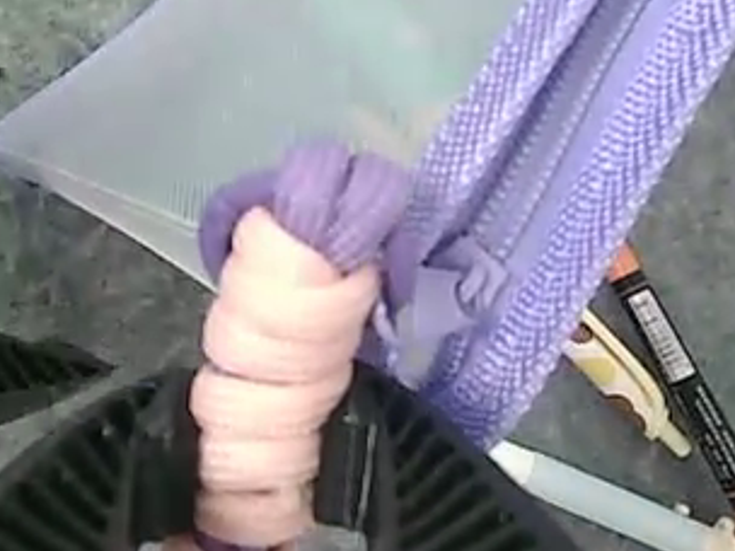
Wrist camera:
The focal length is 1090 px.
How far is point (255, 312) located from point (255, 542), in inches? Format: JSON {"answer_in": 1.0}
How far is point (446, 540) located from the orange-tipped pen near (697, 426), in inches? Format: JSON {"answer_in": 9.6}
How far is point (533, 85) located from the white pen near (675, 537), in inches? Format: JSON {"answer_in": 9.2}
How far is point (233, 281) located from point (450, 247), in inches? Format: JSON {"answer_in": 1.1}
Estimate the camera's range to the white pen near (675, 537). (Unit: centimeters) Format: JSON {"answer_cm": 32.8}
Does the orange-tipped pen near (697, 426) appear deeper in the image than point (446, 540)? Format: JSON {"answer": true}
